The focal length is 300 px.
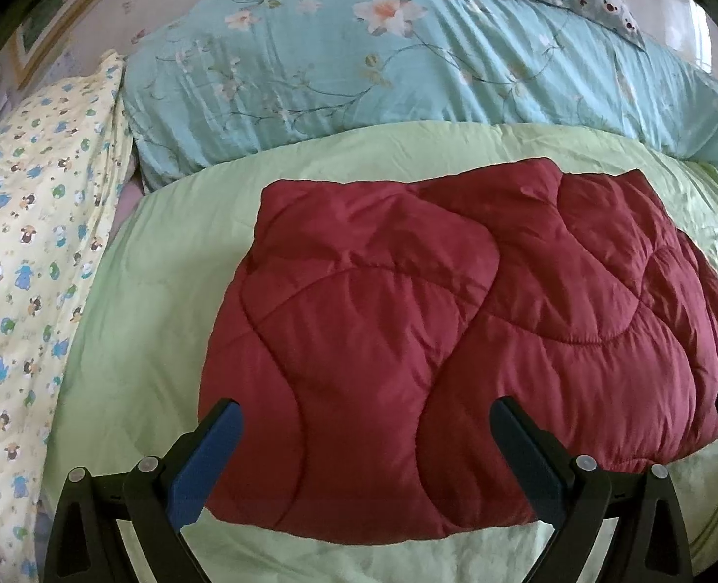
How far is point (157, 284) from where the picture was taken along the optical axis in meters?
0.41

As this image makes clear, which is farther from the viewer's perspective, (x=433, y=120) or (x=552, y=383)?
(x=433, y=120)

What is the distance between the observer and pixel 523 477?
7.4 centimetres

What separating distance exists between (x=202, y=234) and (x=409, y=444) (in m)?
0.46

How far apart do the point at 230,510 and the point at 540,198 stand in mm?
354

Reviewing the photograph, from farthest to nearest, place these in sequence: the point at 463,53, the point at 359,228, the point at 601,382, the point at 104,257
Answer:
the point at 104,257 → the point at 463,53 → the point at 359,228 → the point at 601,382

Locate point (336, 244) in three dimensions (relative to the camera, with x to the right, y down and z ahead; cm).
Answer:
(-1.8, -3.8, 24.5)

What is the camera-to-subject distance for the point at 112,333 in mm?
368

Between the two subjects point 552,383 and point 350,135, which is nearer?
point 552,383

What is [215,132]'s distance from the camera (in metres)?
0.53

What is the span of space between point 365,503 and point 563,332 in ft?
0.53

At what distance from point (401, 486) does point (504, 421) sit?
9.1 cm

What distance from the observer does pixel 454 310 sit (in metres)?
0.20

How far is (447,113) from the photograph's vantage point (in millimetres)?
492

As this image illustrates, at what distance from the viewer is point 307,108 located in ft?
1.64

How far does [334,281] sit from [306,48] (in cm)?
46.3

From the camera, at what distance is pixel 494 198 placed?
0.25 metres

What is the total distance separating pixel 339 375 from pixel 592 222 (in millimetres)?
248

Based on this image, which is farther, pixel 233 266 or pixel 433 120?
pixel 433 120

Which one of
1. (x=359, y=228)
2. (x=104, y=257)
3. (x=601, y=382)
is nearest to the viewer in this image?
(x=601, y=382)

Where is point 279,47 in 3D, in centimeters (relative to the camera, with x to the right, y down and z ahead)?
(-14.3, -43.6, 40.6)

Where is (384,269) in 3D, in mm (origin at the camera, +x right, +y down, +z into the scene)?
(19, -16, 225)

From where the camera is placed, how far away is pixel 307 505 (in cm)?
15.4
